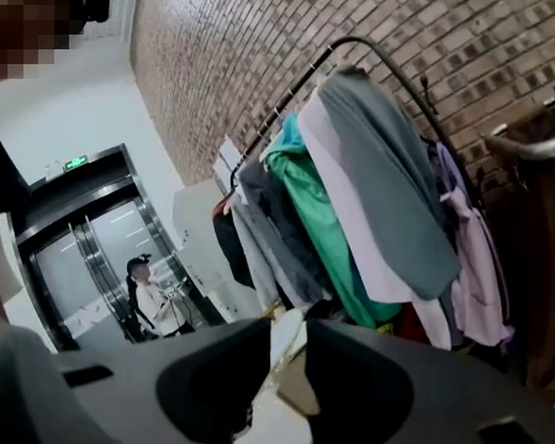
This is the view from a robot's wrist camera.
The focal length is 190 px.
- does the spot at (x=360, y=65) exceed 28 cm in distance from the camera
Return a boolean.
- true
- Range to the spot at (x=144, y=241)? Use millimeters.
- About 2200 mm.
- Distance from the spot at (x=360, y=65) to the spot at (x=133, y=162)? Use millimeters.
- About 2895 mm, straight-line.
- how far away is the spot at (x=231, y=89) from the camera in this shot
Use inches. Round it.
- About 41 in.
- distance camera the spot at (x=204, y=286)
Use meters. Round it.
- Depth: 1.43 m.
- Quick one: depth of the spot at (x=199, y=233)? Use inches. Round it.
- 62 in, roughly.
